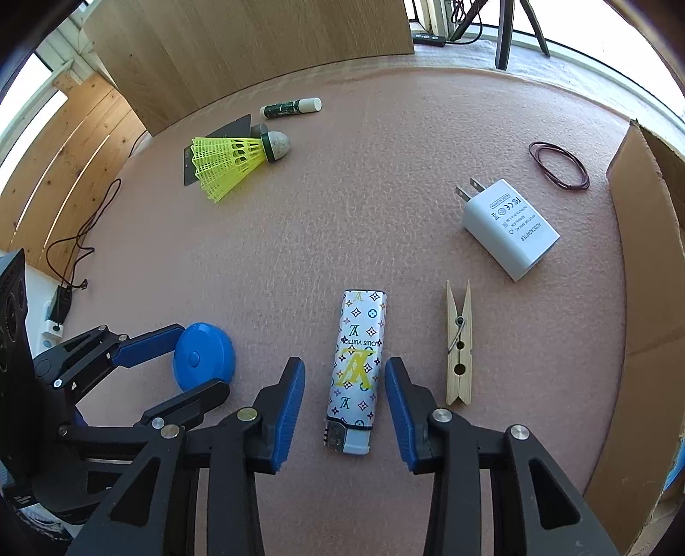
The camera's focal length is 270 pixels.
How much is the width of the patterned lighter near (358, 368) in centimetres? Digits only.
2.2
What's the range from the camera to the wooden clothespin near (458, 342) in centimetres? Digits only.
11.2
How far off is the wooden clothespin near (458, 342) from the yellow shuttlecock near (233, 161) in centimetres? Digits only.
20.2
